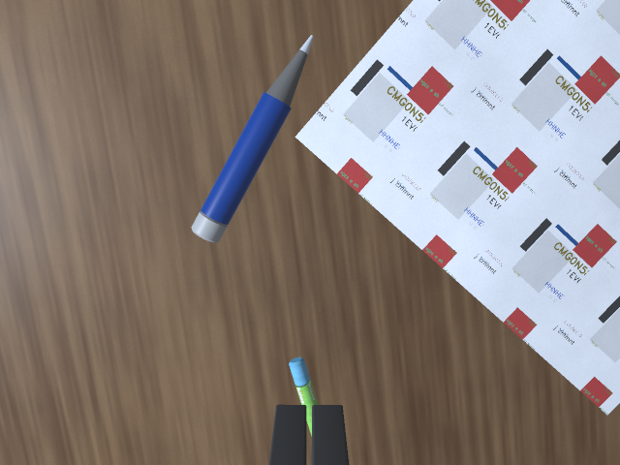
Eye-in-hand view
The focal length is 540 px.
Determine whether the marker at pixel x=250, y=151 or the spot at pixel x=82, y=297 is closer to the gripper's fingertip.
=> the marker at pixel x=250, y=151
Operator check: the spot at pixel x=384, y=206 left or right of TCP?
=> right
How far is the spot at pixel x=164, y=406 displaced sideways from the gripper fingers?
=> left: 7.2 cm
Determine the axial distance between the fingertips and the spot at pixel x=164, y=406.
=> 11.0 cm
